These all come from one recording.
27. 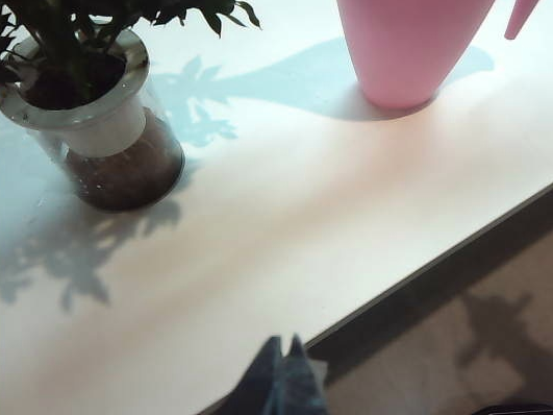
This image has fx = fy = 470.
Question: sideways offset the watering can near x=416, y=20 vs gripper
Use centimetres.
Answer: 7.4 to the right

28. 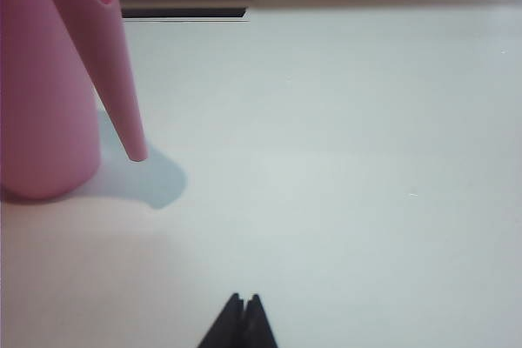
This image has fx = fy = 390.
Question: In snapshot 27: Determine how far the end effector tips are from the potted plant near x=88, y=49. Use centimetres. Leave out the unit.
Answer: 33.8

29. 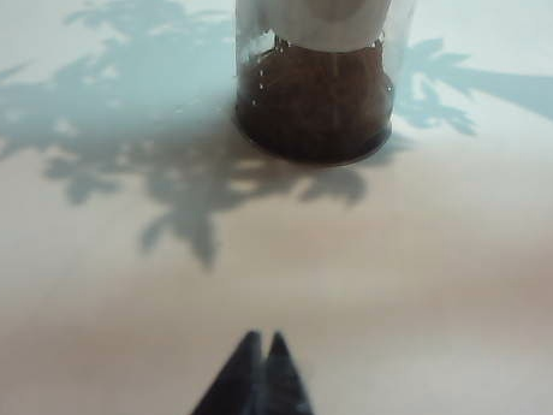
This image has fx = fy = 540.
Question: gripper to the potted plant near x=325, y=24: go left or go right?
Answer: right

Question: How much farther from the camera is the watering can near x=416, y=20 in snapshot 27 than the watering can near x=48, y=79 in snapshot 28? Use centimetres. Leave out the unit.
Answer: 13.0

